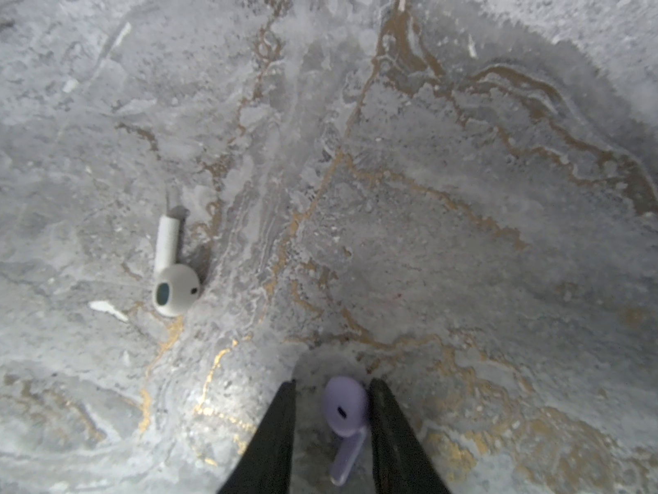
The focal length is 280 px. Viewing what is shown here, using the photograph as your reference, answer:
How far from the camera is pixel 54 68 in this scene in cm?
10.3

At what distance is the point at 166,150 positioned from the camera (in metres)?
0.102

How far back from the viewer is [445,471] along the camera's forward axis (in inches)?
3.87

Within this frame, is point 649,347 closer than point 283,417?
No

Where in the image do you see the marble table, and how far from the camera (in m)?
(509, 213), 0.099 m

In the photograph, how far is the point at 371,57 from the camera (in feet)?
0.329

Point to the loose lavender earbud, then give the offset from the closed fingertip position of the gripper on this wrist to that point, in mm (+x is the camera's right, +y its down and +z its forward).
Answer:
(345,407), offset (5, 2, -3)

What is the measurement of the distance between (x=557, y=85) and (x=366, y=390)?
0.125m

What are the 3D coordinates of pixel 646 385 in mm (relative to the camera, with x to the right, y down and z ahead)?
(113, 46, 97)

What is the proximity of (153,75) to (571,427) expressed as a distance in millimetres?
193

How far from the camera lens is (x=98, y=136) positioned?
0.335 ft

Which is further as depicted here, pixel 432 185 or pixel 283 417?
pixel 432 185

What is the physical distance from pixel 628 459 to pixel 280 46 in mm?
186

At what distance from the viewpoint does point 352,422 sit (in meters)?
0.092

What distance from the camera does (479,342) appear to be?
98mm

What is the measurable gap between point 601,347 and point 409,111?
105mm

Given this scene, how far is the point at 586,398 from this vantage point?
97 millimetres

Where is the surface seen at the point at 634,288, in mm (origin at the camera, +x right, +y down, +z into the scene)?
(110, 14, 97)
